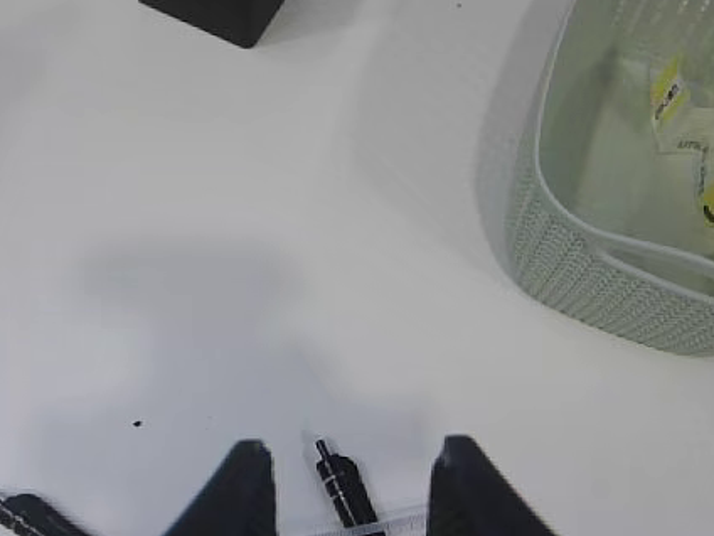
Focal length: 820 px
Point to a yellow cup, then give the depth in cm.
I can't spot any yellow cup.

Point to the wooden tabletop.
This photo doesn't show any wooden tabletop.

Depth of pixel (650, 179) from the viewer?
That's 45.7 centimeters.

